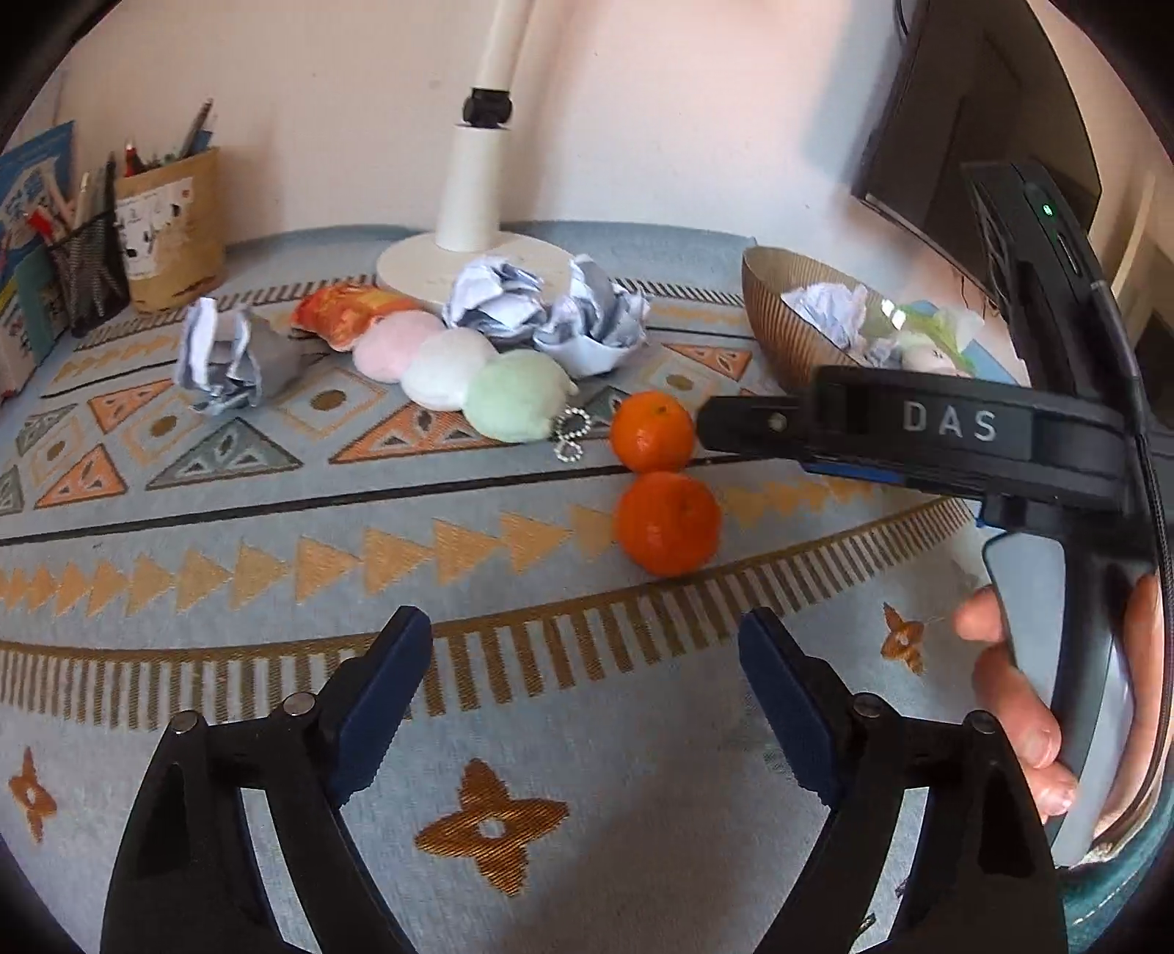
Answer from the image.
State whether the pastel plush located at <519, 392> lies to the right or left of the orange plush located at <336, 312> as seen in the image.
right

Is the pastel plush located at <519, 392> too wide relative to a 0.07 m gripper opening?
nope

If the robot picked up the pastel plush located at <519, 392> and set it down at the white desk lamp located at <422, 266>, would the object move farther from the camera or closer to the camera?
farther

